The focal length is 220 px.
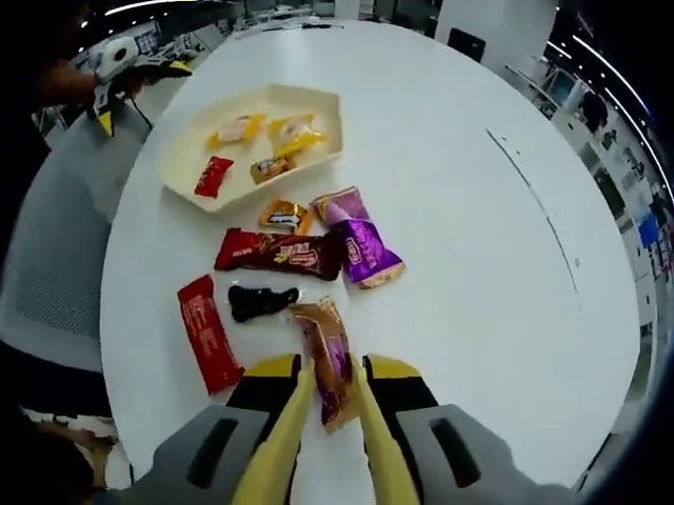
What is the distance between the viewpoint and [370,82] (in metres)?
0.298

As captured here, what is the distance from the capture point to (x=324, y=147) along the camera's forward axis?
0.642ft

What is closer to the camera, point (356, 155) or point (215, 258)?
point (215, 258)

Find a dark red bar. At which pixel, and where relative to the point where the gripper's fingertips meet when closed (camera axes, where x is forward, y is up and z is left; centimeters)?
[276,253], offset (2.7, 5.9, 5.2)

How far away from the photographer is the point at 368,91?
0.921ft

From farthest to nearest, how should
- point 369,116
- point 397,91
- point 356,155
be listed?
point 397,91 → point 369,116 → point 356,155

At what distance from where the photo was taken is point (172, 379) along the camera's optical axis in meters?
0.125

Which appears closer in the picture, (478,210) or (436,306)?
(436,306)

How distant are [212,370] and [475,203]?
27.6cm

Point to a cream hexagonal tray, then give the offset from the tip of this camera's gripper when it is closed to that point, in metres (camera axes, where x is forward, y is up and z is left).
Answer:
(339,126), offset (0.057, 0.180, 0.005)

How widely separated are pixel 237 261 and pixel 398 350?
0.133 m

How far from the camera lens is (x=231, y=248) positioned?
0.520 ft

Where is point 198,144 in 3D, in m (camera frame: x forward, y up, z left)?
(0.215, 0.142, 0.168)

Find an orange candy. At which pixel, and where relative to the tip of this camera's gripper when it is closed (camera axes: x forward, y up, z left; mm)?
(282, 216), offset (41, 88, 51)

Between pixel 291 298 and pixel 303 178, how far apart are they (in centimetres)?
10.9

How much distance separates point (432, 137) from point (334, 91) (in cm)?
16.9

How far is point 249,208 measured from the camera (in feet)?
0.598

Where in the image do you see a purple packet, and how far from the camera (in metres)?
[360,248], 0.153 metres

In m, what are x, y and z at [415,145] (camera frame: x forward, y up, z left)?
(0.224, 0.132, -0.096)

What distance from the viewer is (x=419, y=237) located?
176mm

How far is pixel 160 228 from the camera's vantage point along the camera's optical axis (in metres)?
0.178

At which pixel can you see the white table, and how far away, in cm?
[474, 274], 16.4 cm

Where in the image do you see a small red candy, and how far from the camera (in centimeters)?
(213, 176), 18.0 centimeters
